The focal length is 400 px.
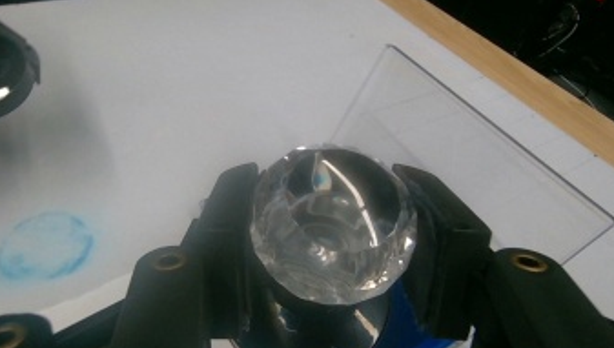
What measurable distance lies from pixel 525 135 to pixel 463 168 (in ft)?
0.55

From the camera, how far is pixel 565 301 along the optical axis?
0.06 m

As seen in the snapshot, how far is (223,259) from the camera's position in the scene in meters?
0.07

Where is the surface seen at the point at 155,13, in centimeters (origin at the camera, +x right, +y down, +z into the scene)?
(-15.3, -16.2, 39.7)

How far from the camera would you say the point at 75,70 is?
0.32 m

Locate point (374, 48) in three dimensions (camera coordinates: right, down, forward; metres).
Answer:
(0.068, -0.127, 0.406)

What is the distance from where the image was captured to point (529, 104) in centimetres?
39.8

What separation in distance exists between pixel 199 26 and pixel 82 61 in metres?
0.12

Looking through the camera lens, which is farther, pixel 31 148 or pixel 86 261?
pixel 31 148

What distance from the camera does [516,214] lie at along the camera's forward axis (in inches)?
7.45

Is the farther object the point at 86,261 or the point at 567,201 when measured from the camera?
the point at 86,261

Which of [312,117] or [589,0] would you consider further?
[589,0]

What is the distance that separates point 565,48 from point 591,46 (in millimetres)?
120

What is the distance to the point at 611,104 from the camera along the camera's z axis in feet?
5.49

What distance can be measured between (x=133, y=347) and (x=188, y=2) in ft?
1.43

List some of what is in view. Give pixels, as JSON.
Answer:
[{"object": "stamp", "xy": [330, 212]}]

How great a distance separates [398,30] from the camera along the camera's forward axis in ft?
1.44

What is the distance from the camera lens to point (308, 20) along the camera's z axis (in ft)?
1.40
